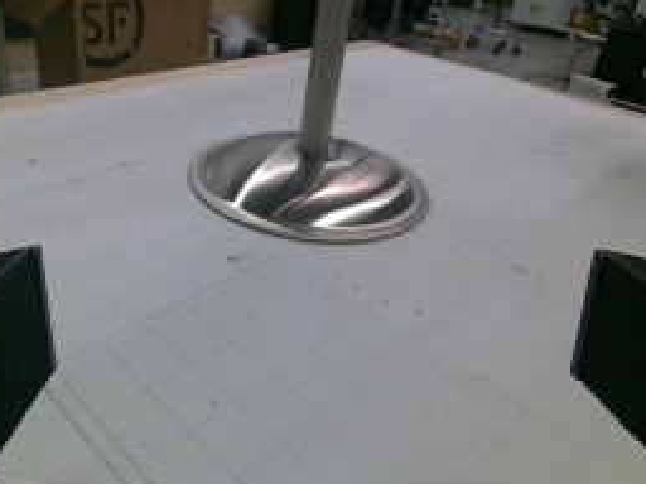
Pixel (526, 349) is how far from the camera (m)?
~0.25 meters.
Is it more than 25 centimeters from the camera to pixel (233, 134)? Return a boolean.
True
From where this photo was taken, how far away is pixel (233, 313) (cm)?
~23 centimeters.
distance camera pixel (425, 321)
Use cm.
~25 centimeters.
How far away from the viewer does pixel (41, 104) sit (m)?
~0.40 meters.
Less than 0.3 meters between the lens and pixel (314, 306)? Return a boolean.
True
